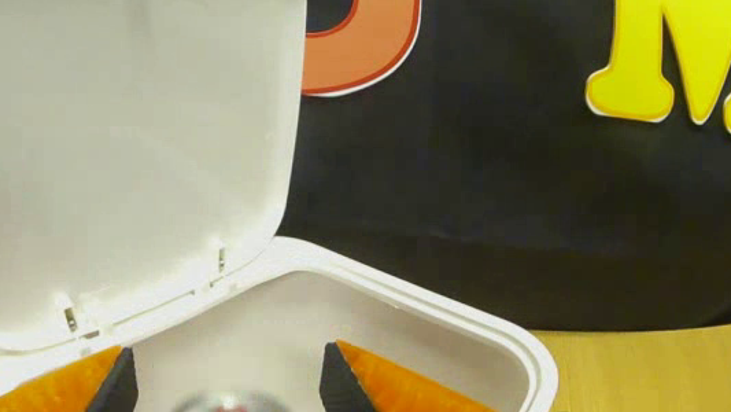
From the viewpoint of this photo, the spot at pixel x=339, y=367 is 13.8 centimetres away.
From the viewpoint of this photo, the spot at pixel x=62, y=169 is 12.2 centimetres away.
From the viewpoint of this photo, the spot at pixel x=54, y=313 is 14.0 centimetres away.
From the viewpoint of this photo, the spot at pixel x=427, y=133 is 43.0 centimetres away.
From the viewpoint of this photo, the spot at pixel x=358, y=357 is 13.7 centimetres away.
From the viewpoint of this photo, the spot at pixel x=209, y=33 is 15.1 centimetres away.
